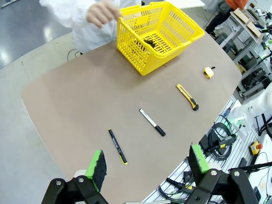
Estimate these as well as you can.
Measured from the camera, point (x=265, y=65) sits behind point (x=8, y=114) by 37.3 centimeters.
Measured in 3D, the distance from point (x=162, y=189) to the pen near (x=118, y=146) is 33.1 centimeters.
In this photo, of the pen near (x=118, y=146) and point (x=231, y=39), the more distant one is point (x=231, y=39).
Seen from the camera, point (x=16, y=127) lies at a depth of 113.6 centimeters.
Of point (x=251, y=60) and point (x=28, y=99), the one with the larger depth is point (x=251, y=60).
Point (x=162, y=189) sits 62.1 centimeters from the camera.
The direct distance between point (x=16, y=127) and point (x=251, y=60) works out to 344.2 centimeters.
